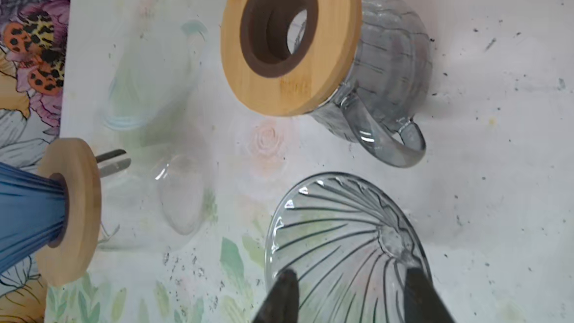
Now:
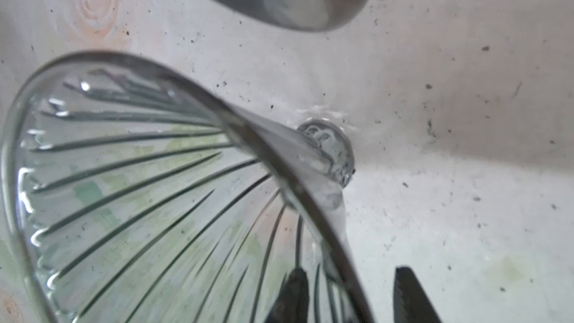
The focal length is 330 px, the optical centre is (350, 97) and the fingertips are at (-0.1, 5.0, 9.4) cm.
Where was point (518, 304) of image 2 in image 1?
out of view
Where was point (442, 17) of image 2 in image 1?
[460, 161]
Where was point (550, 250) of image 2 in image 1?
[531, 298]
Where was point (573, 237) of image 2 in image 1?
[543, 289]
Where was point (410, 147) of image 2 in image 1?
[448, 232]
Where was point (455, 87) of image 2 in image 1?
[470, 197]
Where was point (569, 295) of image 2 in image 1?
out of view
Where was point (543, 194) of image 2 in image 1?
[523, 261]
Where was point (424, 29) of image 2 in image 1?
[452, 166]
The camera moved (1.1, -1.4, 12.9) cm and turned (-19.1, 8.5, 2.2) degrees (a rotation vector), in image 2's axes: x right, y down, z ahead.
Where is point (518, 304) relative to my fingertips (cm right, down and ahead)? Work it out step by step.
Match in image 1: out of view, so can't triangulate
Estimated depth ≈ 12.9 cm
Right of the camera ≈ 6.6 cm
Down from the camera ≈ 7.5 cm
From the fingertips = (right, down, depth) - fingertips = (6.6, 7.5, 12.9) - (-0.1, 5.0, 9.4) = (6.7, 2.5, 3.5) cm
Between the fingers? no
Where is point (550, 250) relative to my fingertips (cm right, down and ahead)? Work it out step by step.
Match in image 1: (531, 298)
Lens distortion: small, but non-square pixels can throw off triangulation
Estimated depth ≈ 11.9 cm
Right of the camera ≈ 7.2 cm
Down from the camera ≈ 5.1 cm
From the fingertips = (right, down, depth) - fingertips = (7.2, 5.1, 11.9) - (-0.1, 5.0, 9.4) = (7.3, 0.1, 2.5) cm
Between the fingers? no
